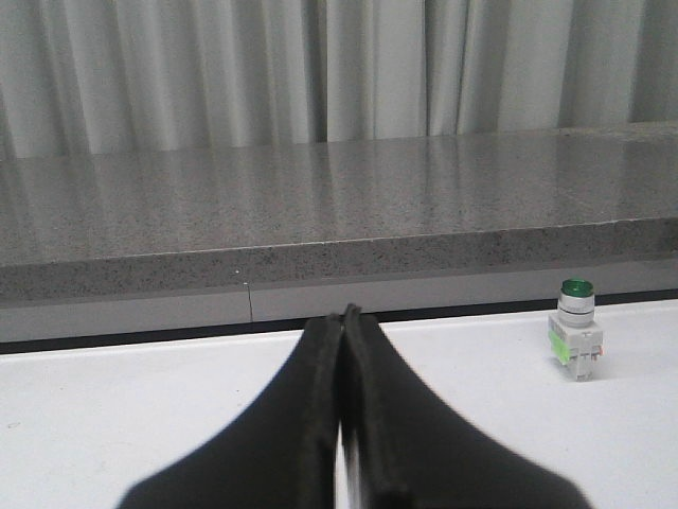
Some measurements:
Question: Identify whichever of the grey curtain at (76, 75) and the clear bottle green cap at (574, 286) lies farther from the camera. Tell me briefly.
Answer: It's the grey curtain.

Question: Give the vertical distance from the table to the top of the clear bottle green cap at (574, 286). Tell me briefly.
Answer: Its top is 8.1 centimetres up.

